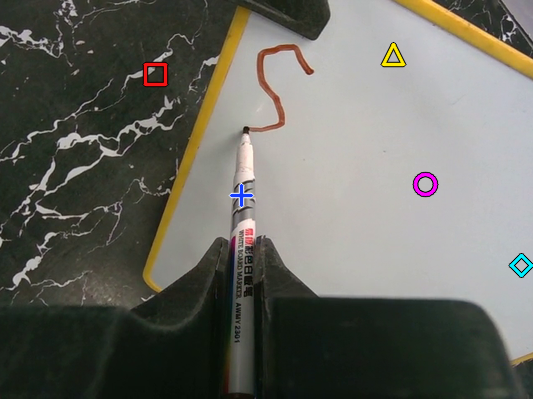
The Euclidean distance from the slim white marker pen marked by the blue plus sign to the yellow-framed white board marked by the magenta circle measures 12 centimeters.
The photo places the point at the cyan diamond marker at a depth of 25 centimeters.
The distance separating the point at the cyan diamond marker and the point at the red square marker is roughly 34 centimeters.
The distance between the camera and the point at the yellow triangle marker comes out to 16 centimeters.
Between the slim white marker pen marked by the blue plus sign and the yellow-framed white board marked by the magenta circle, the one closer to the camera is the slim white marker pen.
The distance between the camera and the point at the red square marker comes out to 34 centimeters.
